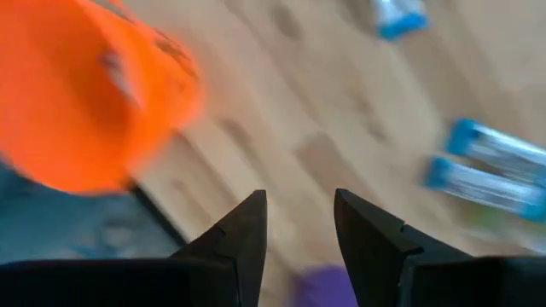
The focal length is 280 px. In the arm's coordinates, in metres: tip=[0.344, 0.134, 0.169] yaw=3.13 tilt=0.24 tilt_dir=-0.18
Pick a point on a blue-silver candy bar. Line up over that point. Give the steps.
Blue-silver candy bar: pixel (507, 194)
Where the gripper would land: (332, 118)
Offset right in the picture ≈ 0.155 m
Offset up in the picture ≈ -0.057 m
Picture right, in the arm's axes = (cos(yaw), sin(yaw)) = (cos(3.13), sin(3.13)) = (-1.000, 0.012)
Picture up, in the arm's axes = (-sin(yaw), cos(yaw)) = (-0.012, -1.000)
Move = offset right × picture right + offset up × picture up = 0.155 × (-1.000, 0.012) + (-0.057) × (-0.012, -1.000) = (-0.154, 0.059) m
Goal = tip + move = (0.344, 0.134) + (-0.154, 0.059) = (0.190, 0.193) m
Length of the move = √((-0.154)² + 0.059²) = 0.165 m
Lined up before the move (within 0.02 m)? 0.165 ≥ 0.02, so no
